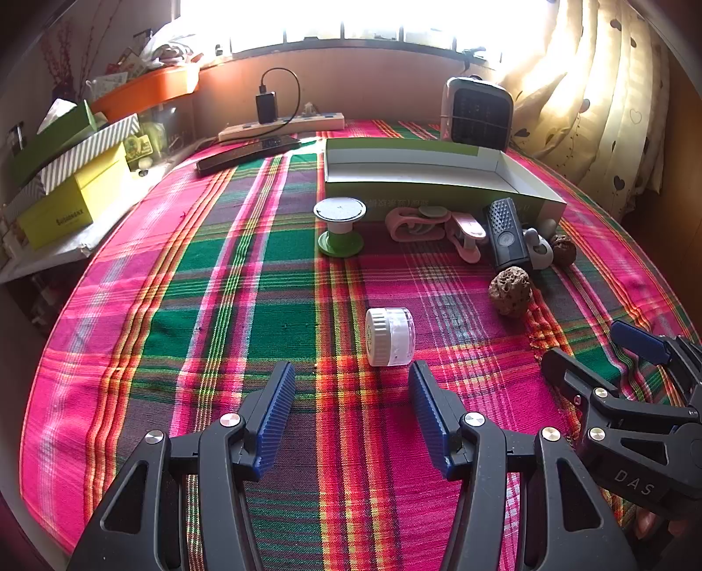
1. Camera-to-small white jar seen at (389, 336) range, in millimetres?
113
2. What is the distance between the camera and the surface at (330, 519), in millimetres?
80
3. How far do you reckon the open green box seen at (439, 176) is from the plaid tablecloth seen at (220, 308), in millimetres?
272
